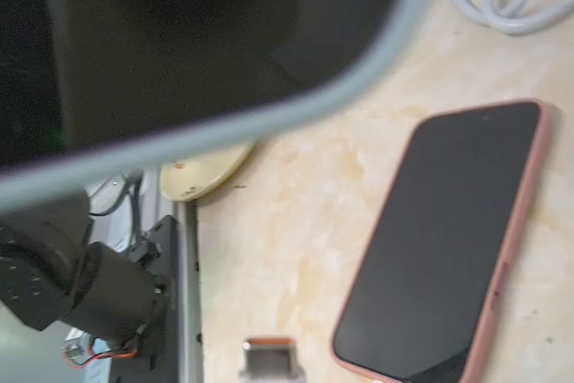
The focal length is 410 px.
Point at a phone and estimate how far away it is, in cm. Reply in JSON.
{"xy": [415, 325], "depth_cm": 18.5}
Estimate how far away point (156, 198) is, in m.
0.42
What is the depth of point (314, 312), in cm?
23.5
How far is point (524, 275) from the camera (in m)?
0.17
